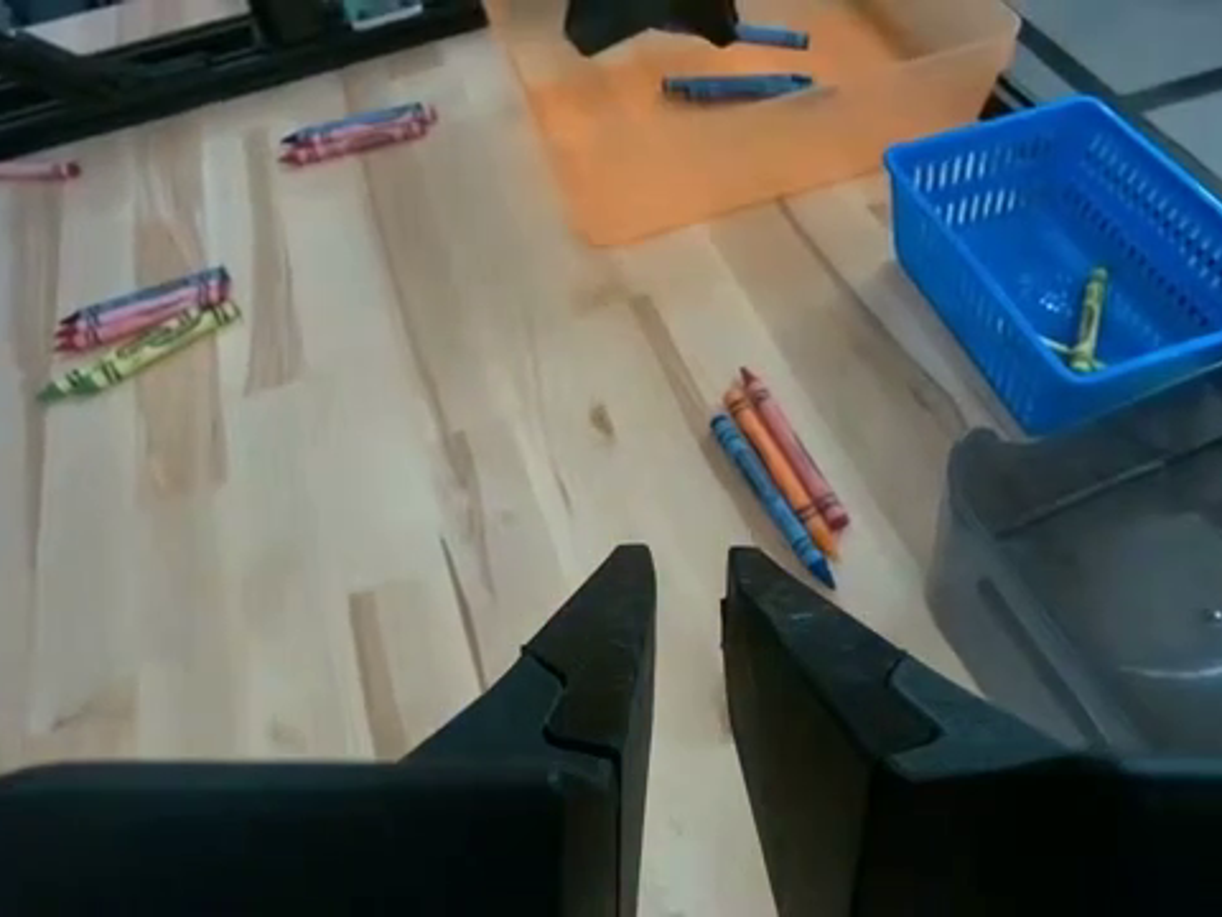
<question>Which side edge of the image, left or right, would the blue bin at (1039,194) reach first if pushed sideways along the shortest route out?</question>
<answer>Right.</answer>
<question>Where would you grab the blue bin at (1039,194), its left or right side, to pull it in toward the middle of the image?</question>
<answer>Left.</answer>
